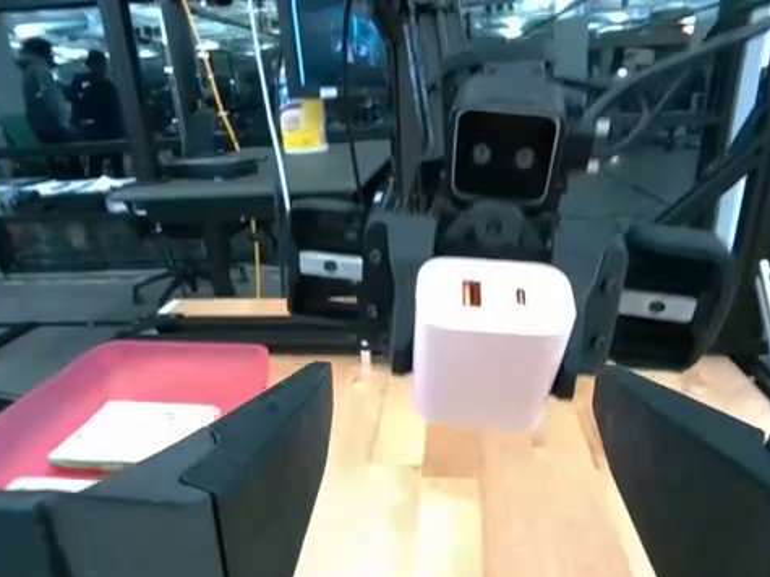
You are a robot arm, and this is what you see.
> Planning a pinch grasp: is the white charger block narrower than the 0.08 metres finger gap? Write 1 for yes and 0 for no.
1
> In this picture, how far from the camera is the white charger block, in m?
roughly 0.136 metres
